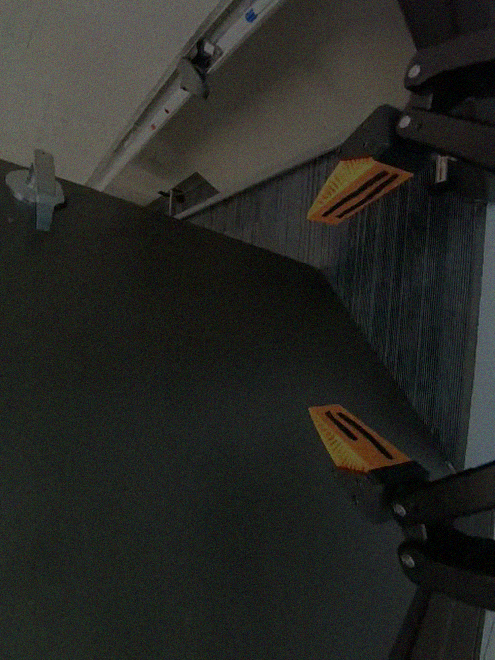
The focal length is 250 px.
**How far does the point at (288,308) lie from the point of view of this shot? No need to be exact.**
about 769 millimetres

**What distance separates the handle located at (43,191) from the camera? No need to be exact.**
about 358 millimetres

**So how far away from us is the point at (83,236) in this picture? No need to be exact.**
about 449 millimetres

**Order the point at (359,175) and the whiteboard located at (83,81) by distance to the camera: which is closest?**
the point at (359,175)

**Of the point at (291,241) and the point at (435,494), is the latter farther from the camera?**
no

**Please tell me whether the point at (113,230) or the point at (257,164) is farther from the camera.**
the point at (257,164)

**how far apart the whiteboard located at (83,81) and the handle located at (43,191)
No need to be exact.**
about 710 millimetres

